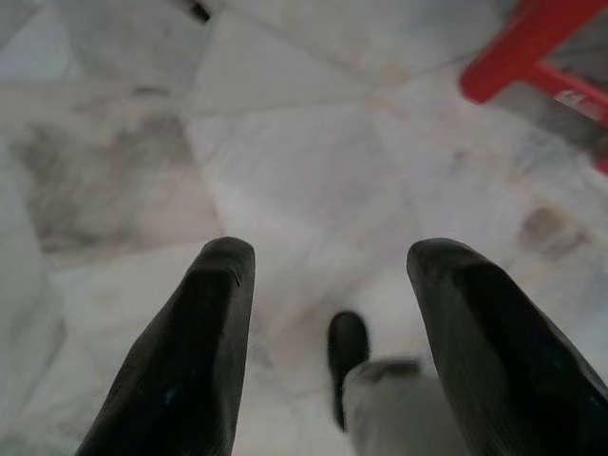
How far away does pixel (x=74, y=61) sit from the point where this was shot (millimeters)?

From the lens, pixel (x=74, y=61) is about 781 mm away.

How far away does pixel (x=49, y=374) sit from the point where this was shot (millimeters)?

From the lens, pixel (x=49, y=374) is about 645 mm away.

How far away does pixel (x=365, y=71) sit from the point where this was shot (millimeters)?

From the lens, pixel (x=365, y=71) is about 735 mm away.

How far away does pixel (x=434, y=139) sit from the point where this was shot (millimeters)?

From the lens, pixel (x=434, y=139) is about 702 mm away.

